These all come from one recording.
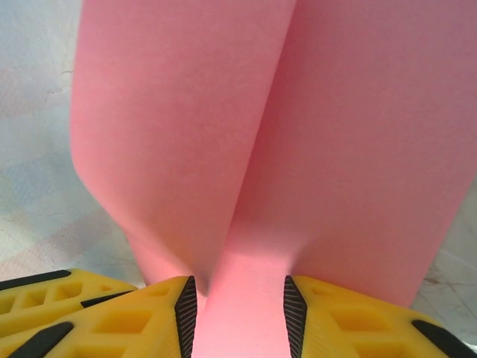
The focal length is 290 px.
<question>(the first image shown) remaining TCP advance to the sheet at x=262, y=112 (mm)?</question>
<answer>Along the gripper's pointing direction, the sheet at x=262, y=112 lies ahead of the fingertips by 7mm.</answer>
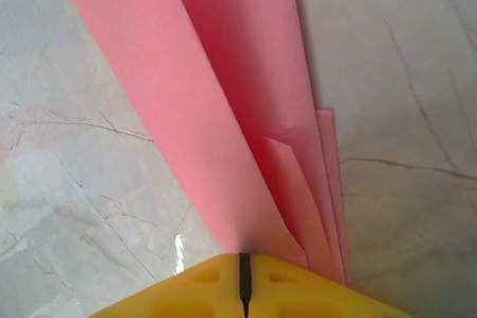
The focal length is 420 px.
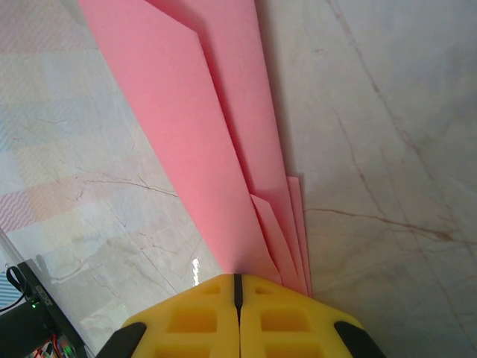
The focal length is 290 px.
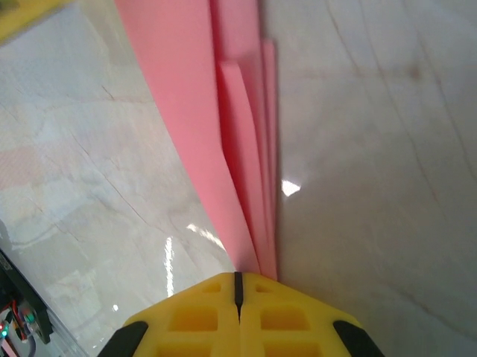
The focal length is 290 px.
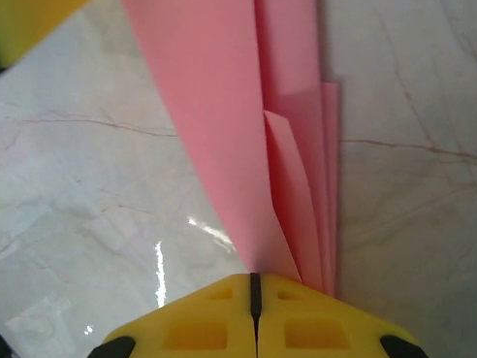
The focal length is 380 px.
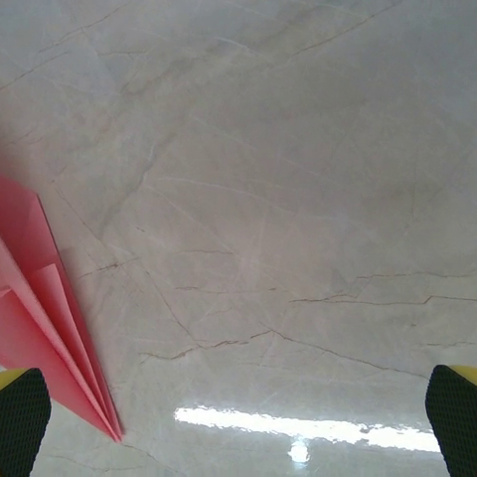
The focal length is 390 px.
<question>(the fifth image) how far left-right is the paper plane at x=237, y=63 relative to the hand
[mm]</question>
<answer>Seen from the wrist camera, the paper plane at x=237, y=63 is offset from the fingertips by 4mm left.</answer>
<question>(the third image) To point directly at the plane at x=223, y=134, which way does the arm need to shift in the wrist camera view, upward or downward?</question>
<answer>For the jaws to point directly at the plane at x=223, y=134, the camera frame direction is up.</answer>
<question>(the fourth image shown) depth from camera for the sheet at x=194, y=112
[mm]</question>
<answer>From the lens, the sheet at x=194, y=112 is about 81mm away.</answer>
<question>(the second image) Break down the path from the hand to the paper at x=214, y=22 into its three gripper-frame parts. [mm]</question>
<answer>The end effector reaches the paper at x=214, y=22 with its fingertips after moving 6mm left, 55mm up and 7mm forward.</answer>
